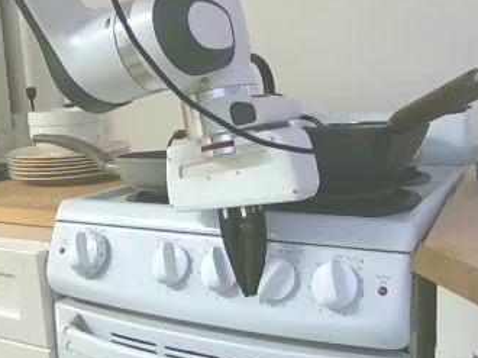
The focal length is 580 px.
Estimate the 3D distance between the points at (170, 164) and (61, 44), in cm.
19.2
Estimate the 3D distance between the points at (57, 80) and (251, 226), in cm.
24.6
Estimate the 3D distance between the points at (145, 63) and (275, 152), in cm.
14.9
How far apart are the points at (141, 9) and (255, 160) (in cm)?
18.5
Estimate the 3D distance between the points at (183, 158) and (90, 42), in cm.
17.9
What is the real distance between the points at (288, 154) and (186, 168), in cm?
15.6
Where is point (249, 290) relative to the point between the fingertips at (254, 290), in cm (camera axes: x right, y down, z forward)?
-0.5, -0.2, -1.0
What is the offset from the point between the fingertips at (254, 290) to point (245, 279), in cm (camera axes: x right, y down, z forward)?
-1.0, -1.4, -0.5
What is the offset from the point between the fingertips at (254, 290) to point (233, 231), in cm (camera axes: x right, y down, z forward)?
-2.2, -6.5, -0.5
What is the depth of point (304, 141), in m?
0.570
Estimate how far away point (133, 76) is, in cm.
53.2
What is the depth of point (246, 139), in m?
0.573
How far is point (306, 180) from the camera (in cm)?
55.6
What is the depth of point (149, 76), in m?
0.527
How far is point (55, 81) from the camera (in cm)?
56.6
